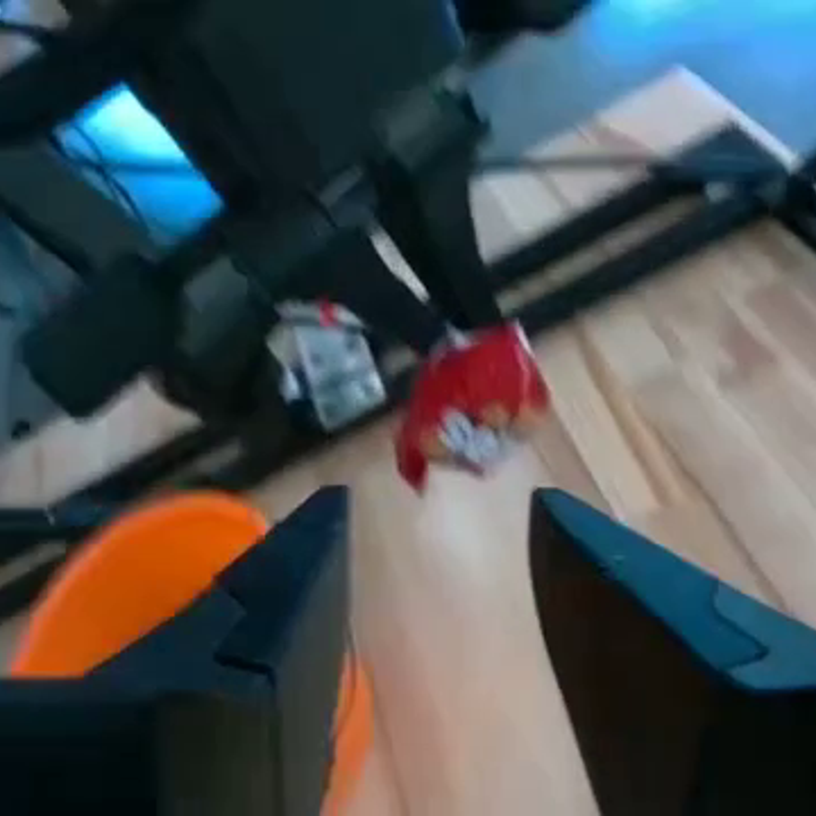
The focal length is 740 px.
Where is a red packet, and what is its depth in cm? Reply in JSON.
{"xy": [479, 388], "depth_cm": 19.3}
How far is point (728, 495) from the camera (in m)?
0.39
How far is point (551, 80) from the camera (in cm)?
213.4
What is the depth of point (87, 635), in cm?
38.3
